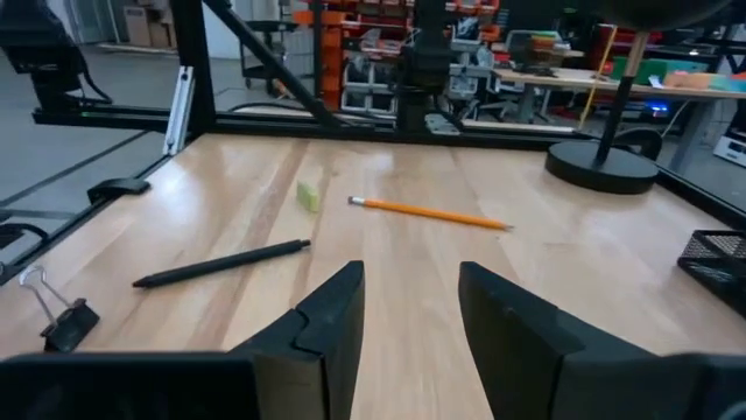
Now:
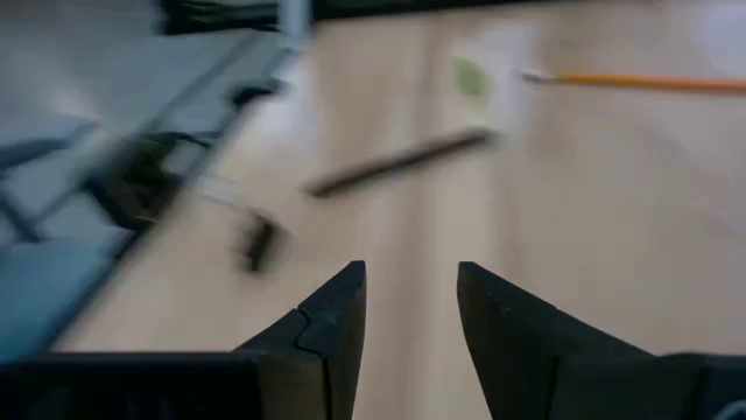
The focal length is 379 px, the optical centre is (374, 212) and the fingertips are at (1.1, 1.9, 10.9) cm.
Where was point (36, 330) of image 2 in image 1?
out of view
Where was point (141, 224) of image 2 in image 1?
out of view
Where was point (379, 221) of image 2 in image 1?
[192, 312]
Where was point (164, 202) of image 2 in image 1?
out of view
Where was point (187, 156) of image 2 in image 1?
[22, 247]
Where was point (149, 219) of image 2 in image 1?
out of view
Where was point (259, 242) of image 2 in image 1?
[63, 325]
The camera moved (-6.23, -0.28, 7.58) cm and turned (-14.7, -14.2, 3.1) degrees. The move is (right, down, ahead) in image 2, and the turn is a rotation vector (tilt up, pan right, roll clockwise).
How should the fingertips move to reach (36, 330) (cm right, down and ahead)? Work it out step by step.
Same point in image 1: out of view, so can't triangulate
Depth: about 20.5 cm
Right of the camera: about -18.5 cm
Down from the camera: about 6.5 cm
Offset = (right, down, depth) - fingertips = (-18.5, 6.5, 20.5) - (1.1, 1.9, 10.9) = (-19.6, 4.6, 9.6) cm
Between the fingers? no
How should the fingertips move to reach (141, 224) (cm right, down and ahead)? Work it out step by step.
Same point in image 1: out of view, so can't triangulate
Depth: about 24.5 cm
Right of the camera = (x - centre x) * depth / focal length = (141 - 374) * 24.5 / 379 = -15.1 cm
Down from the camera = (y - centre y) * depth / focal length = (224 - 212) * 24.5 / 379 = 0.8 cm
Offset = (right, down, depth) - fingertips = (-15.1, 0.8, 24.5) - (1.1, 1.9, 10.9) = (-16.2, -1.1, 13.6) cm
Between the fingers? no
